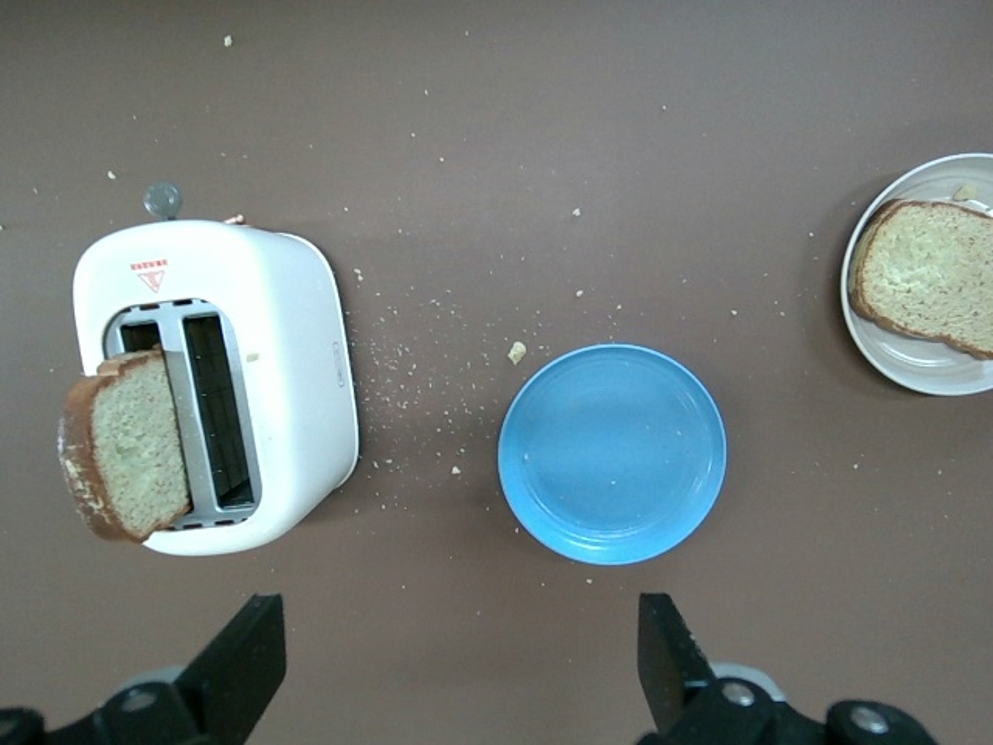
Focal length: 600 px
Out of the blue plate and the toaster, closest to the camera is the toaster.
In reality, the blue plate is 20 cm wide.
